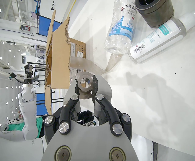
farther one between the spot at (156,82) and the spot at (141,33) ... The spot at (141,33).
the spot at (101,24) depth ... 30.1 centimeters.
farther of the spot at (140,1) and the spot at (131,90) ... The spot at (131,90).
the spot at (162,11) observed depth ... 10.8 centimeters.
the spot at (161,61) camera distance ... 14.4 centimeters.
